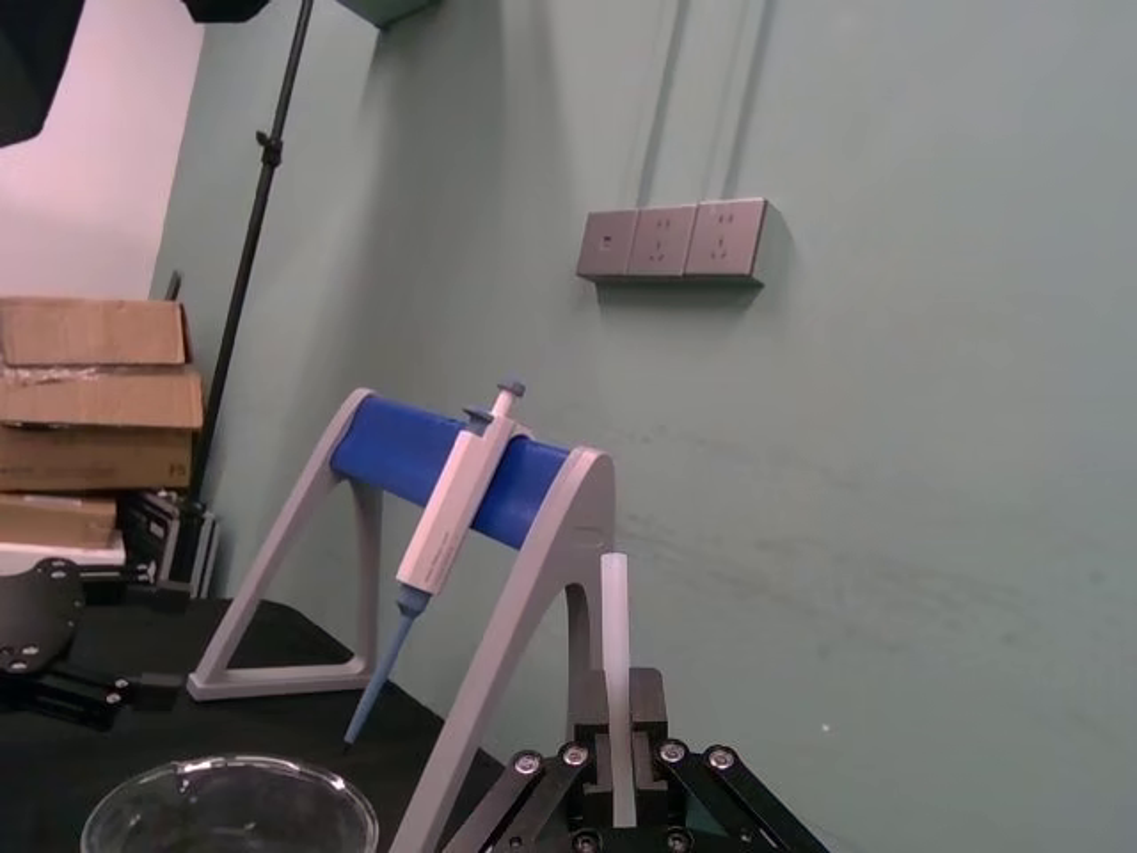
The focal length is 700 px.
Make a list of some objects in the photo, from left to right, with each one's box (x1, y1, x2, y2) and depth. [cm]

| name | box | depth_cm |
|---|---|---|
| cardboard box | [0, 494, 115, 549] | 152.5 |
| cardboard box | [0, 299, 203, 490] | 157.5 |
| clear glass petri dish | [80, 755, 378, 853] | 27.2 |
| black tripod stand | [169, 0, 314, 594] | 111.8 |
| blue and gray pipette stand | [188, 389, 615, 853] | 40.7 |
| white pipette | [345, 382, 529, 748] | 44.4 |
| wall power socket | [577, 197, 776, 286] | 77.8 |

